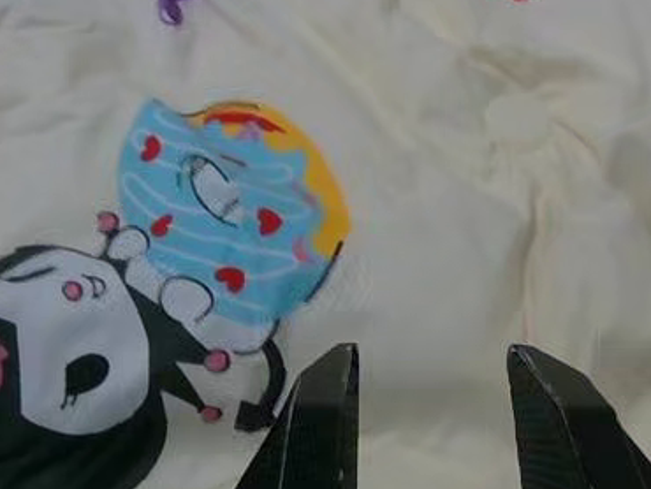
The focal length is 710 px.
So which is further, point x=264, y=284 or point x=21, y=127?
Point x=21, y=127.

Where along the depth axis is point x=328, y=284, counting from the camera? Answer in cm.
About 36.0 centimetres.

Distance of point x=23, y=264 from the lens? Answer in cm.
About 37.8 centimetres.

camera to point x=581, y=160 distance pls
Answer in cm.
About 36.5 centimetres.

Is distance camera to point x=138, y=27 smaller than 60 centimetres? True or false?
True.

